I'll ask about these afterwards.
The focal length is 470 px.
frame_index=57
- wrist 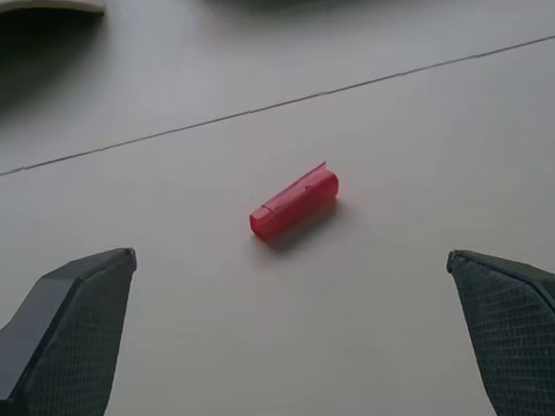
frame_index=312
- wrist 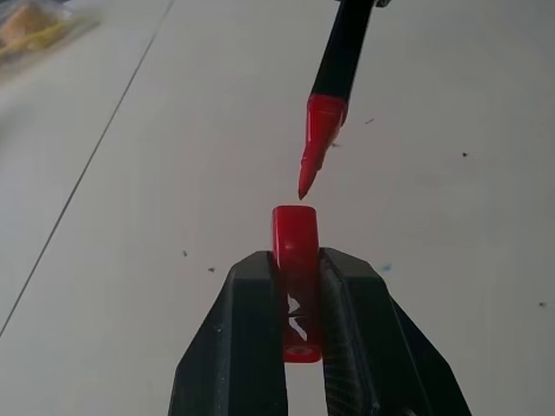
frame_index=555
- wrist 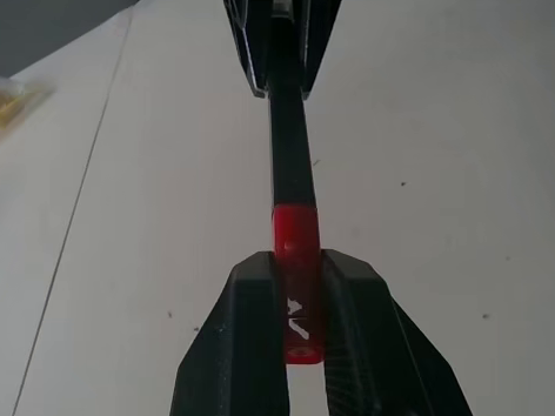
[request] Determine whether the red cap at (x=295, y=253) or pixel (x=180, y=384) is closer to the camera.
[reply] pixel (x=180, y=384)
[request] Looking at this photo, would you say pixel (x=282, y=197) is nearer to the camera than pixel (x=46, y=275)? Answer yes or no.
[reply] yes
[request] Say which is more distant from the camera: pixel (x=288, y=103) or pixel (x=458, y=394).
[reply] pixel (x=288, y=103)
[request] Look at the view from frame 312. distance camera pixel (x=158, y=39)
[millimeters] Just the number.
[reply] 409
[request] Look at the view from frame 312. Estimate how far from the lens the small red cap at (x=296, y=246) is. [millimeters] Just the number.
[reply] 97
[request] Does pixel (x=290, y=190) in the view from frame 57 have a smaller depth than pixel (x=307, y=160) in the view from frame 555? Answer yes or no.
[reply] no
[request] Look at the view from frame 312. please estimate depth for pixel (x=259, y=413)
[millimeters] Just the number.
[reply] 58
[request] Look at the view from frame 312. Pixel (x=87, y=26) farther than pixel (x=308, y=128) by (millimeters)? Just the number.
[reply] 392
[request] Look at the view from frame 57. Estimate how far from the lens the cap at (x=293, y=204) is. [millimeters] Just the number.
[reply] 166
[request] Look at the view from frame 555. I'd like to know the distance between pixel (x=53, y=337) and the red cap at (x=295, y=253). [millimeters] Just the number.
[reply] 210
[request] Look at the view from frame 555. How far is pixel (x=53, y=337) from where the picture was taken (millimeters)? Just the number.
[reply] 249
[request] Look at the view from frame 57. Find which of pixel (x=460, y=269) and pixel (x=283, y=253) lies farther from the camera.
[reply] pixel (x=283, y=253)
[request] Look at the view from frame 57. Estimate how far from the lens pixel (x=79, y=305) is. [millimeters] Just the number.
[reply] 68
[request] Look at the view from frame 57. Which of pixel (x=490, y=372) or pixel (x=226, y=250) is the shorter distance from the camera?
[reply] pixel (x=490, y=372)
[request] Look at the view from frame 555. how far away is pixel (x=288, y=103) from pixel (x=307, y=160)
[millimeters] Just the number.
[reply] 18
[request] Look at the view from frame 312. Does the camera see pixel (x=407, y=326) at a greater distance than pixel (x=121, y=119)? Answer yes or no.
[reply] no
